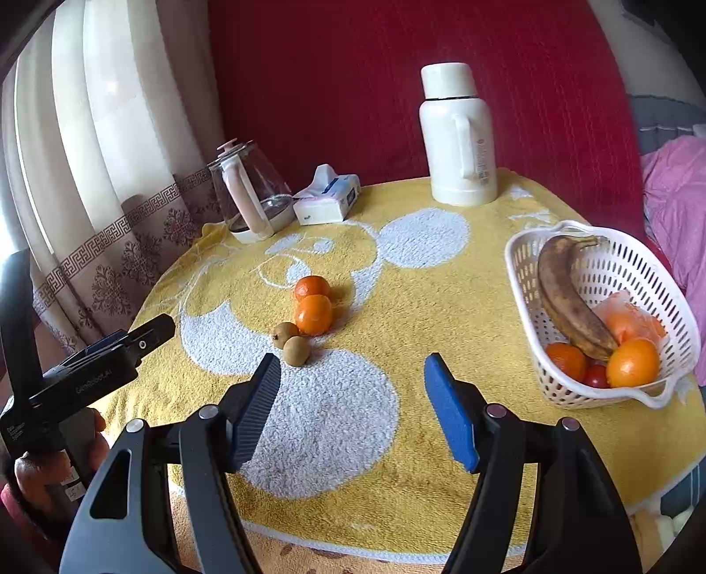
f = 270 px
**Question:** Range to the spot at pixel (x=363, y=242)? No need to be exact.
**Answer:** The camera is 38 centimeters from the spot at pixel (x=363, y=242).

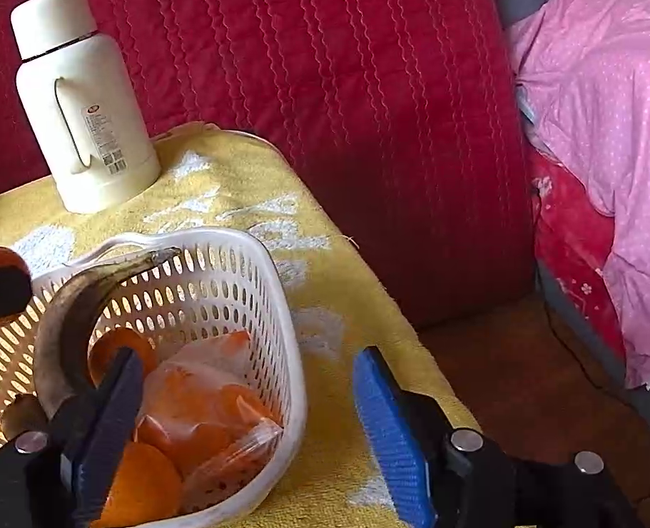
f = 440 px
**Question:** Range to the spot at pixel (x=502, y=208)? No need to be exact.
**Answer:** The camera is 110 centimeters from the spot at pixel (x=502, y=208).

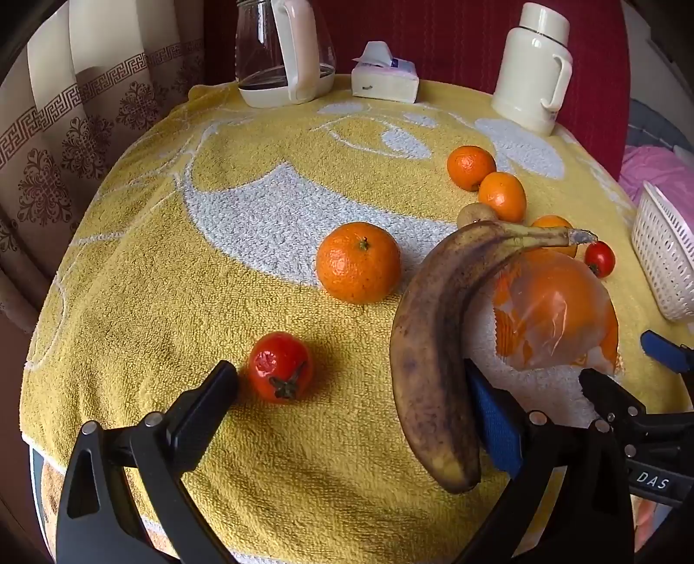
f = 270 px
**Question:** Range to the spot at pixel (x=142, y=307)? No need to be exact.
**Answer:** The camera is 13 centimeters from the spot at pixel (x=142, y=307).

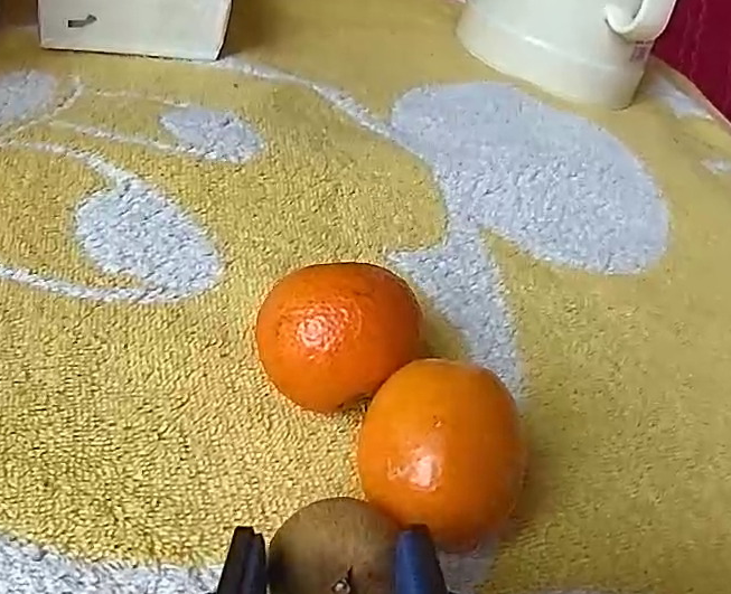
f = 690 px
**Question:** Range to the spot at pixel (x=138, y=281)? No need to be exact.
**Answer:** The camera is 19 centimeters from the spot at pixel (x=138, y=281).

